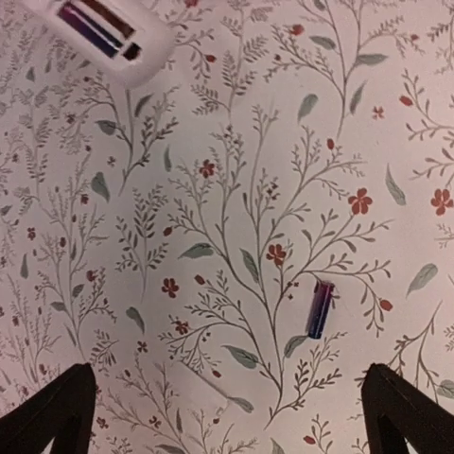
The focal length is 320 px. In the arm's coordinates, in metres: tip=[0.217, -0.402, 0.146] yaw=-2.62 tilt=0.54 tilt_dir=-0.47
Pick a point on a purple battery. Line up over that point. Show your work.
Purple battery: at (323, 288)
Going straight down, the gripper lands at: (292, 295)
Error right in the image ≈ 0.023 m
Error up in the image ≈ 0.006 m
Image right, in the arm's axes = (cos(yaw), sin(yaw)) = (cos(-2.62), sin(-2.62)) = (-0.867, -0.498)
Image up, in the arm's axes = (-sin(yaw), cos(yaw)) = (0.498, -0.867)
Move = error right × image right + error up × image up = 0.023 × (-0.867, -0.498) + 0.006 × (0.498, -0.867) = (-0.017, -0.017) m
New position = tip + move = (0.217, -0.402) + (-0.017, -0.017) = (0.200, -0.419) m
Length of the move = √((-0.017)² + (-0.017)²) = 0.024 m
Lined up to begin with (within 0.02 m)? 0.024 ≥ 0.02, so no
